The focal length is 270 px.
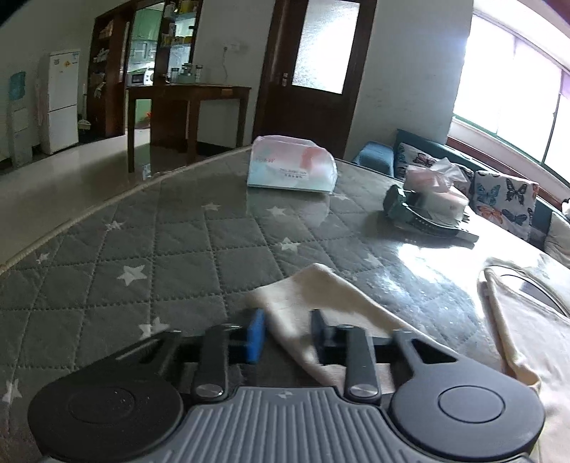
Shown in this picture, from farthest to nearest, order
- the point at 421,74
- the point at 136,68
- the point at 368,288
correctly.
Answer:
the point at 136,68 > the point at 421,74 > the point at 368,288

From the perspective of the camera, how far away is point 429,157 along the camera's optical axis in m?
1.628

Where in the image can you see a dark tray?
[424,210]

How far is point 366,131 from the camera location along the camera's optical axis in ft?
6.266

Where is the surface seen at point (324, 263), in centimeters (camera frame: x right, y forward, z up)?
(3.5, 24.4, -1.2)

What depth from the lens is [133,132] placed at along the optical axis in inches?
71.17

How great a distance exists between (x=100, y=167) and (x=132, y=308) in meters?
2.810

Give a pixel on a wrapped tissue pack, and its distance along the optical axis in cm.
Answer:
(292, 167), 34.8 cm

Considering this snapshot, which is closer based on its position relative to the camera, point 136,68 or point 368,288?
point 368,288

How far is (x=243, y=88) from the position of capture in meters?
2.013

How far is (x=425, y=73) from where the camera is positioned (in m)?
1.502

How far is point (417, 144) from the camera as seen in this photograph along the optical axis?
1701 mm

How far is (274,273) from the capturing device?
0.726ft

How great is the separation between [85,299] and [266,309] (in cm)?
14.0

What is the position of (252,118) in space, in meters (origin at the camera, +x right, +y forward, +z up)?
(-0.315, 2.221, 1.218)

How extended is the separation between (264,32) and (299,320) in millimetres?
2527

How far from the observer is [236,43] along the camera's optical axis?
186.4 centimetres

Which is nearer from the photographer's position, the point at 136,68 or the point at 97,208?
the point at 97,208

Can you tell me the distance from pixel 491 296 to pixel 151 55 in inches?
200.47
